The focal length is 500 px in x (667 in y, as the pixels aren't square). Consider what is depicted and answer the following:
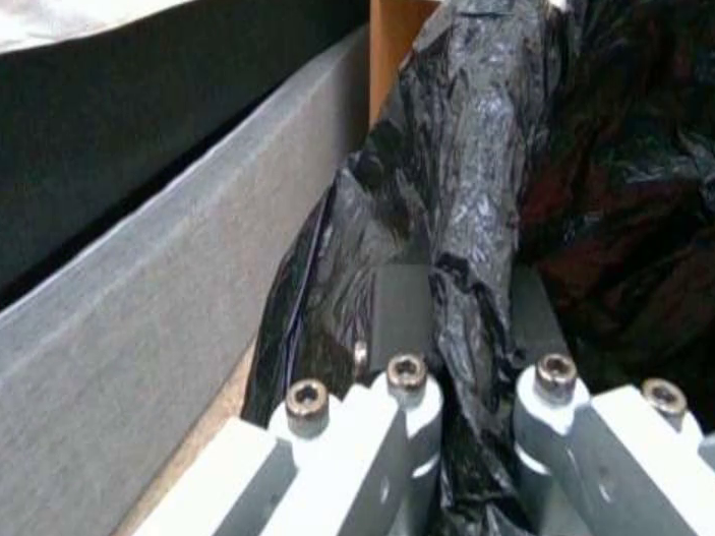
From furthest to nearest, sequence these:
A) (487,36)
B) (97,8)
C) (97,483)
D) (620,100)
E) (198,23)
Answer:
1. (198,23)
2. (97,483)
3. (97,8)
4. (620,100)
5. (487,36)

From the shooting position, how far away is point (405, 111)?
13.2 cm

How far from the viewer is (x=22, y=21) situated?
29.3 centimetres

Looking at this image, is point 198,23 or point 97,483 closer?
point 97,483

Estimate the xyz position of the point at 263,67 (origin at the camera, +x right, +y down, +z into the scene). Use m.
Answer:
(-0.112, -0.183, 0.611)

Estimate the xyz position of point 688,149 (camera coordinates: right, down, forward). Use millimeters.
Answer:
(123, -33, 172)

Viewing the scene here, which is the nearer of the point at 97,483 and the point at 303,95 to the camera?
the point at 97,483

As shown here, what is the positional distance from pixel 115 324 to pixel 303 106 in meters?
0.345

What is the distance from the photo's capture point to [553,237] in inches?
7.34

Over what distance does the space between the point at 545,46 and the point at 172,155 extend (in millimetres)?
419

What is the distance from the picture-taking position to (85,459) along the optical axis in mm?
398

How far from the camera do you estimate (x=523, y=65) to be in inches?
4.36

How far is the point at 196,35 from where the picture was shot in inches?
19.20

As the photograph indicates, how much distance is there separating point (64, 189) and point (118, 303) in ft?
0.246

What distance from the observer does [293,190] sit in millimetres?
667

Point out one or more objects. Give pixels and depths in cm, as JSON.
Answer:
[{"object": "crinkled black bag", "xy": [690, 144], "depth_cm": 17.2}]

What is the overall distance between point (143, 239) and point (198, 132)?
118 mm

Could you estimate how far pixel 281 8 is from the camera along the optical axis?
2.080 feet
